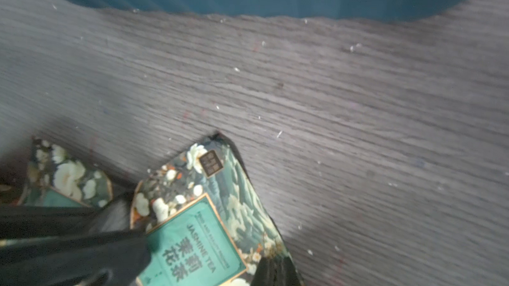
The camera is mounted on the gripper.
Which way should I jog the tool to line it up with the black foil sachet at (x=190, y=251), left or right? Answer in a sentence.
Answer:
Measured against the claw, the black foil sachet at (x=190, y=251) lies left.
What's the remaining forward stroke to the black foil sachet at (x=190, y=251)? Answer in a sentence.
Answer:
In the gripper's forward direction, the gap from the tips to the black foil sachet at (x=190, y=251) measures 6 millimeters.
